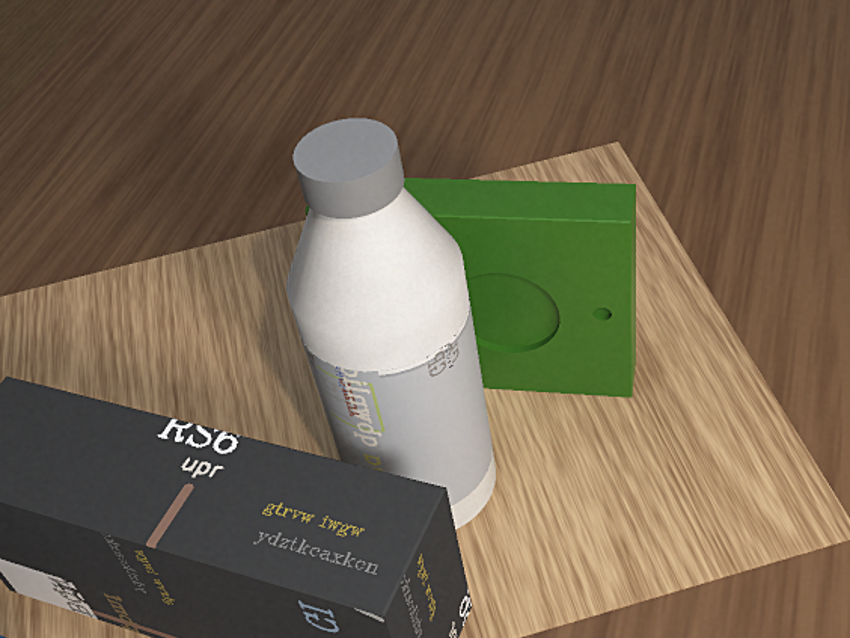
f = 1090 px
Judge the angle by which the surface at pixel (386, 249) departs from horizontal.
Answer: 64 deg
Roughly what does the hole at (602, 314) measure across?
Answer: 0.3 inches
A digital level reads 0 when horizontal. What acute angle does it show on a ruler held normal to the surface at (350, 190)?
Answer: 0 deg
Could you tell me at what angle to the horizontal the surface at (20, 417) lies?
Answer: 0 deg
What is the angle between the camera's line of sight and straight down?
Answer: 46 deg
